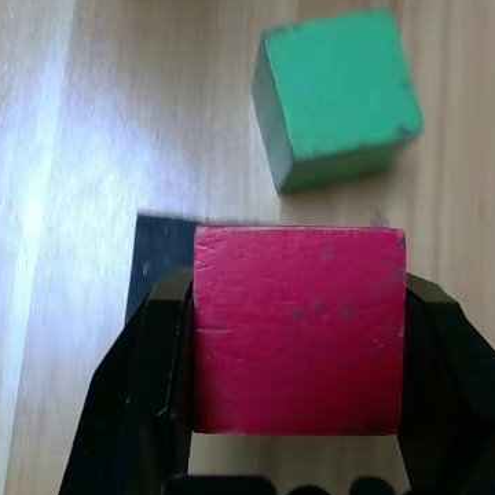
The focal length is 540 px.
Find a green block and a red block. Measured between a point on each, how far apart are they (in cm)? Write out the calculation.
Green block: at (337, 95), depth ≈ 15.9 cm
Red block: at (297, 329), depth ≈ 10.2 cm
Gap across the image ≈ 6.4 cm
Depth gap = 15.9 − 10.2 = 5.7 cm
Total distance = √(gap across the image² + depth gap²) = √(6.4² + 5.7²) = 8.6 cm
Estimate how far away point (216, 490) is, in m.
0.062
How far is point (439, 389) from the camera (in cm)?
9.5
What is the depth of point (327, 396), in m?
0.102
